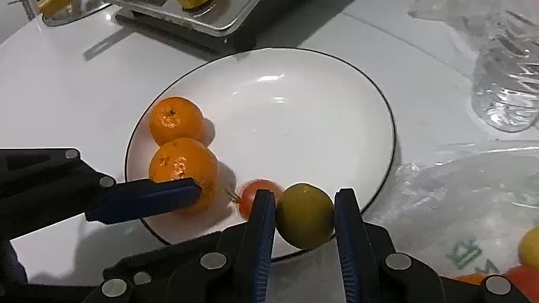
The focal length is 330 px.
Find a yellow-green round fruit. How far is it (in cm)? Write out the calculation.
Position in the image: (303, 211)
Opposite edges: (303, 183), (305, 249)
Span in the image = sqrt((305 - 303)**2 + (249 - 183)**2) = 66 px
True span ~ 2.5 cm
Depth = focal length * true span / span in the image = 330 * 2.5 / 66 = 12.5 cm
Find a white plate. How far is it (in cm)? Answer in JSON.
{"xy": [291, 115], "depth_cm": 24.9}
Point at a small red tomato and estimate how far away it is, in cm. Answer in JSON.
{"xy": [524, 277], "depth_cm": 12.5}
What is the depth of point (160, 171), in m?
0.172
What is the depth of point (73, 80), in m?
0.338
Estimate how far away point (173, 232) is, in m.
0.167
